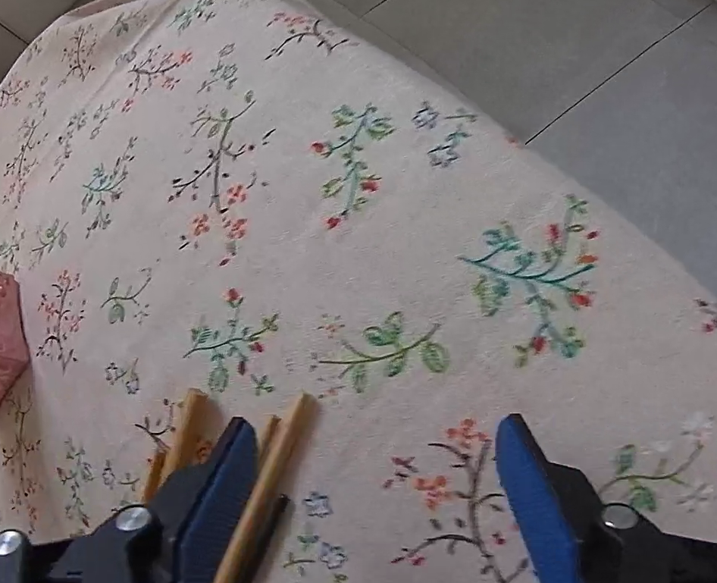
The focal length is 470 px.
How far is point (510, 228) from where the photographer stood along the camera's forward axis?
0.145 m

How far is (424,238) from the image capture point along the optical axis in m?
0.154

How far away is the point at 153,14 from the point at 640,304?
32.8 centimetres

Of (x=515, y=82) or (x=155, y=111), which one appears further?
(x=515, y=82)

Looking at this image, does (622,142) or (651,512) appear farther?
(622,142)

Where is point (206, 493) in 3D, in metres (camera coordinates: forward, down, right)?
(0.082, 0.039, -0.030)

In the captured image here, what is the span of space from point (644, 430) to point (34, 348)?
290mm

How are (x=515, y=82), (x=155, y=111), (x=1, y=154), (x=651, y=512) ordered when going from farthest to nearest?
(x=515, y=82) → (x=1, y=154) → (x=155, y=111) → (x=651, y=512)

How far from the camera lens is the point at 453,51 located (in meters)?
0.483

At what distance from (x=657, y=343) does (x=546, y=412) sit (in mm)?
41

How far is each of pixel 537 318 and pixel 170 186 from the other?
169 millimetres

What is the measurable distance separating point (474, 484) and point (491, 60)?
47.5 centimetres

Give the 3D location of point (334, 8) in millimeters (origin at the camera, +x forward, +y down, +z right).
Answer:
(567, -395, -37)

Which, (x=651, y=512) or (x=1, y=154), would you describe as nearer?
(x=651, y=512)

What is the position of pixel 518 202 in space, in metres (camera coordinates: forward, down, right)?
(0.146, -0.030, 0.052)

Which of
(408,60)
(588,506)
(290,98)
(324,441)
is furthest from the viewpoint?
(408,60)

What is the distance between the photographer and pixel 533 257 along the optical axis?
5.50 inches

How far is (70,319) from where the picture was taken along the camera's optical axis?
0.210 meters

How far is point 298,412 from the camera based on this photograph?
0.498ft

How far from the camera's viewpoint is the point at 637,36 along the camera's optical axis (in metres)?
0.410

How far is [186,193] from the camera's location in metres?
0.199

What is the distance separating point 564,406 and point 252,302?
11.4 centimetres

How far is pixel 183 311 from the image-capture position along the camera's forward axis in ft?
0.598
